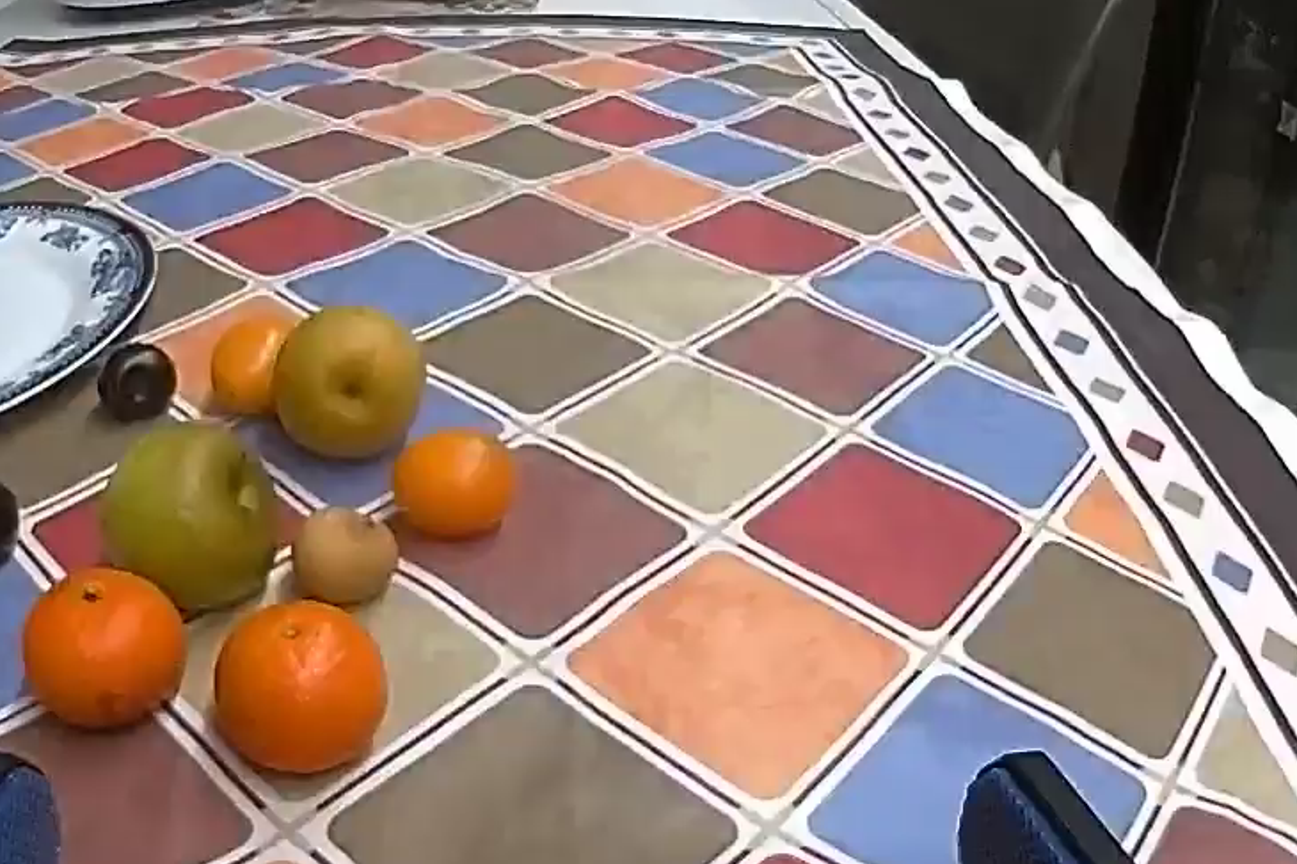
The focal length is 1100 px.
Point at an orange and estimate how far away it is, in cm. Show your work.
Pixel: (301, 674)
Edge pixels: (214, 687), (386, 687)
Apparent size = 386 - 214 = 172 px
Real size ~ 4.0 cm
Distance = focal length * real size / apparent size = 1100 * 4.0 / 172 = 25.6 cm
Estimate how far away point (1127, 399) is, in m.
0.384
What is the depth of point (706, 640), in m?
0.283
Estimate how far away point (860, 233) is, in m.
0.500
